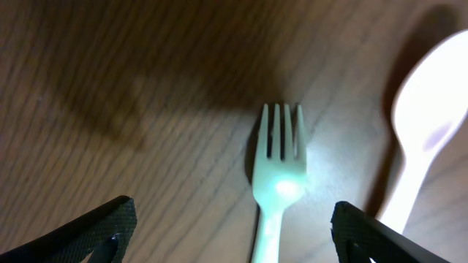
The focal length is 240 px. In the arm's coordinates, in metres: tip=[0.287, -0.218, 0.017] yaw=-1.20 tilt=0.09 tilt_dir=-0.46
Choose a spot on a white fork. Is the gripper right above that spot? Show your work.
White fork: at (280, 178)
Spot straight below the gripper: (227, 177)
Gap right in the image: about 0.023 m
Gap up in the image: about 0.007 m
Image right, in the arm's axes = (cos(yaw), sin(yaw)) = (cos(-1.20), sin(-1.20)) = (0.362, -0.932)
Image up, in the arm's axes = (-sin(yaw), cos(yaw)) = (0.932, 0.362)
Move = gap right * image right + gap up * image up = 0.023 * (0.362, -0.932) + 0.007 * (0.932, 0.362) = (0.015, -0.019) m
Target = tip + move = (0.287, -0.218) + (0.015, -0.019) = (0.302, -0.237) m
Distance to move = sqrt(0.015^2 + (-0.019)^2) = 0.024 m
Lined up (within 0.02 m)? 0.024 >= 0.02, so no
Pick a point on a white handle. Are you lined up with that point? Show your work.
White handle: at (268, 229)
Spot straight below the gripper: (227, 177)
Gap right in the image: about 0.022 m
Gap up in the image: about -0.030 m
Image right, in the arm's axes = (cos(yaw), sin(yaw)) = (cos(-1.20), sin(-1.20)) = (0.362, -0.932)
Image up, in the arm's axes = (-sin(yaw), cos(yaw)) = (0.932, 0.362)
Move = gap right * image right + gap up * image up = 0.022 * (0.362, -0.932) + (-0.030) * (0.932, 0.362) = (-0.020, -0.031) m
Target = tip + move = (0.287, -0.218) + (-0.020, -0.031) = (0.267, -0.249) m
Distance to move = sqrt((-0.020)^2 + (-0.031)^2) = 0.037 m
Lined up (within 0.02 m)? 0.037 >= 0.02, so no
